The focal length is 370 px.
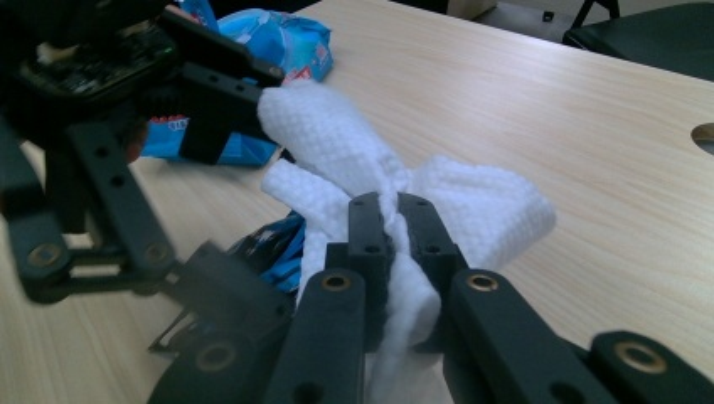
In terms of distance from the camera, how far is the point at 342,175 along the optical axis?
0.104m

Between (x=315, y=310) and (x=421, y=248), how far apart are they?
29mm

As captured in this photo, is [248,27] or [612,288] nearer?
[612,288]

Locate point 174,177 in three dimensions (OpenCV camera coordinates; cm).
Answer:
(-16.7, -2.2, 33.5)

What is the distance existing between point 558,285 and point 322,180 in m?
0.184

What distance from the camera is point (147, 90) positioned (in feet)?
0.408

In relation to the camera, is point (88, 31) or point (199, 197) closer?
point (88, 31)

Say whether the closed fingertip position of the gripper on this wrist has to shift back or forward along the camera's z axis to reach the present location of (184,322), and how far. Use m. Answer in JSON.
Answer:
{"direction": "forward", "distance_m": 0.121}

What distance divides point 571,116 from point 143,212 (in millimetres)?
347

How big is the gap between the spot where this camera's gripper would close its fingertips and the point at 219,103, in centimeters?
8.3

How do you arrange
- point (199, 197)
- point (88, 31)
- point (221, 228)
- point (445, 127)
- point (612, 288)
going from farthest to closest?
point (445, 127) → point (199, 197) → point (221, 228) → point (612, 288) → point (88, 31)

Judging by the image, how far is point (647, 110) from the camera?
0.319m

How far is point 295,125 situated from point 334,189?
31mm

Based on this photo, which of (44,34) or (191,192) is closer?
(44,34)

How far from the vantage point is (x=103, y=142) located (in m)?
0.102

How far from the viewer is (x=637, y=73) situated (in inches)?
14.05

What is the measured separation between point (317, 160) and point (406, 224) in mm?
37

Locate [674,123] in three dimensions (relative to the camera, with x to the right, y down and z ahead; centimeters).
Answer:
(26.6, -6.5, 30.4)

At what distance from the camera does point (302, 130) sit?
0.118 metres

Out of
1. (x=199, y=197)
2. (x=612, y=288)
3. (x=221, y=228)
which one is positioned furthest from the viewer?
(x=199, y=197)

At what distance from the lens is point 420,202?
97 mm

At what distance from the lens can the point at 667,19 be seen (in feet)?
2.779

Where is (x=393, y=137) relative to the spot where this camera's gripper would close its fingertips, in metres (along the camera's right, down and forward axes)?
(0.025, -0.065, 0.222)

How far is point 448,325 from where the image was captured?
7.4cm

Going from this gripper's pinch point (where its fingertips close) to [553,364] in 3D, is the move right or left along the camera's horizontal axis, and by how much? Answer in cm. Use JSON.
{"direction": "right", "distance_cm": 1.8}

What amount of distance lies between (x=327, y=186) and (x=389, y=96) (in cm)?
30.0

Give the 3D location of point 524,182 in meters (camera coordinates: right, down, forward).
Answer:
(0.049, -0.005, 0.107)
